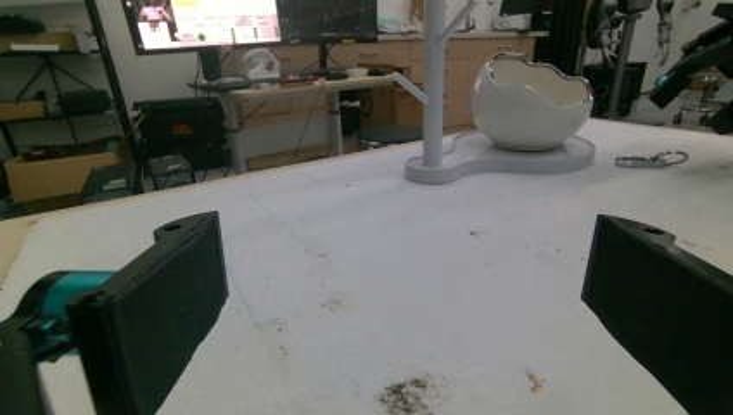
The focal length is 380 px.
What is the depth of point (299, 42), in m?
1.821
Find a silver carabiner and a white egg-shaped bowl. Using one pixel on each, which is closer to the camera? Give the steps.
Silver carabiner: pixel (664, 159), depth ≈ 43.3 cm
White egg-shaped bowl: pixel (529, 101), depth ≈ 39.3 cm
Depths: 39.3 < 43.3
Closer: white egg-shaped bowl
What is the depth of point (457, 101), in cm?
295.3
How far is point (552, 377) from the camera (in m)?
0.163
